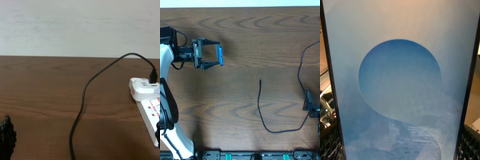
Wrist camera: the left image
- Is the black plug located at column 153, row 80 on the gripper's right or left side?
(1) left
(2) right
- (2)
- Is the long white socket strip located at column 155, row 111 on the gripper's right or left side?
(1) left
(2) right
- (2)
- How far does the camera sit from the black plug located at column 153, row 80?
(1) 221 mm
(2) 335 mm
(3) 146 mm
- (2)
- If the hand keeps moving straight where it points, how far until the fingertips are level with the long white socket strip located at column 155, row 111?
(1) 170 mm
(2) 349 mm
- (1)
